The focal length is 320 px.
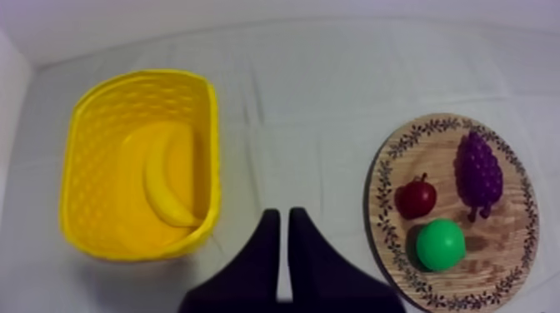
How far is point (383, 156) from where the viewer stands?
0.467 m

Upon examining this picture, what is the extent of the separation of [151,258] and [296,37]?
0.488m

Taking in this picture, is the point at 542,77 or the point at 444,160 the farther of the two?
the point at 542,77

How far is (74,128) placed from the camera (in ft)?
1.193

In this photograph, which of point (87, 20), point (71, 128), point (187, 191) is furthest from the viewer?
point (87, 20)

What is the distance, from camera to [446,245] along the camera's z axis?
365 millimetres

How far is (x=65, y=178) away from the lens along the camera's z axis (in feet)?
1.085

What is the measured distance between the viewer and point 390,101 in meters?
0.535

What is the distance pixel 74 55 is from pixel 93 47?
0.055m

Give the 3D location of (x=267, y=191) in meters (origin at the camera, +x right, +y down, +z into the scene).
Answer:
(-0.017, 0.047, 0.459)

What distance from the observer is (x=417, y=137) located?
48.5 cm

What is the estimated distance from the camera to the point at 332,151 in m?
0.490

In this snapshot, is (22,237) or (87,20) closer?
(22,237)

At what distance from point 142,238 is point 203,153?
0.154 metres

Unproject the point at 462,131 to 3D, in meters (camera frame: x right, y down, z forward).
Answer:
(0.317, -0.048, 0.495)

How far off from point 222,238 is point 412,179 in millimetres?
290

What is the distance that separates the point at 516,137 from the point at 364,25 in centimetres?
39.0

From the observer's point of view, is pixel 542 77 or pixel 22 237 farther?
pixel 542 77

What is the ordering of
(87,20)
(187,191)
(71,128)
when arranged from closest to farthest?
(71,128)
(187,191)
(87,20)

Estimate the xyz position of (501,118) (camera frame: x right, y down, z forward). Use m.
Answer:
(0.434, -0.079, 0.520)

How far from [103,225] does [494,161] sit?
590 millimetres

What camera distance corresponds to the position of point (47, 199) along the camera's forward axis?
0.441m

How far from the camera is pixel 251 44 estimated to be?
593 millimetres
